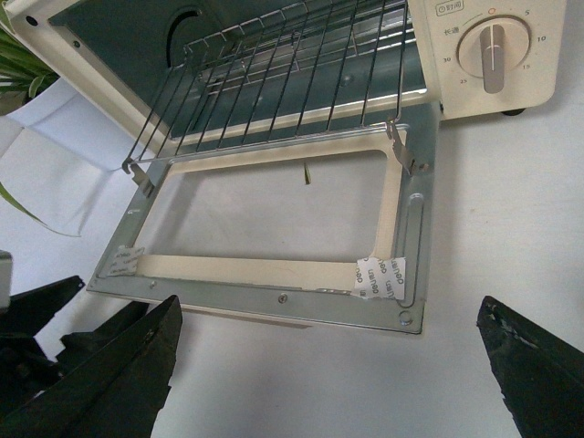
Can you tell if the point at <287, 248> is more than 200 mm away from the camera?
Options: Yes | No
Yes
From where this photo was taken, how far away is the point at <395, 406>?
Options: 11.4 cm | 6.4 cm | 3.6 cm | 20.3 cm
20.3 cm
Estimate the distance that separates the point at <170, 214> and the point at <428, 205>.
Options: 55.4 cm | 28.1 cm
28.1 cm
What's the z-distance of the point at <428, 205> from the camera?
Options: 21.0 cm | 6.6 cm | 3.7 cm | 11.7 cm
21.0 cm
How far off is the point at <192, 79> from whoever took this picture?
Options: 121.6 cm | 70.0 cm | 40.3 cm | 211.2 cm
40.3 cm
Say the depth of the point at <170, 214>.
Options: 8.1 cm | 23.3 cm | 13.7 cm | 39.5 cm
39.5 cm
